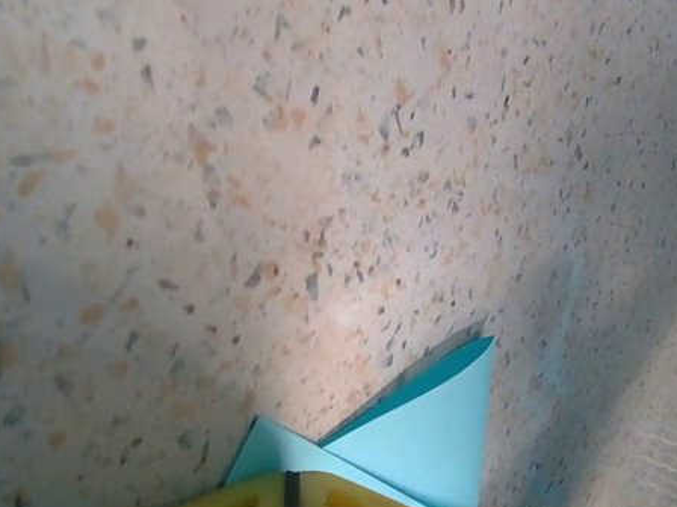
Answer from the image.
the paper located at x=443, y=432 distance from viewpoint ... 5 inches.
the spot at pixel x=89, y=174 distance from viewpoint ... 2 inches.
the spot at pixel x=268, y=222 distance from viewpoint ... 3 inches.
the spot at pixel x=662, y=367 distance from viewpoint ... 12 inches.
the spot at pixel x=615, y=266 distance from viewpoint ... 8 inches.
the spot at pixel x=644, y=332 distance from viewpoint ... 10 inches.
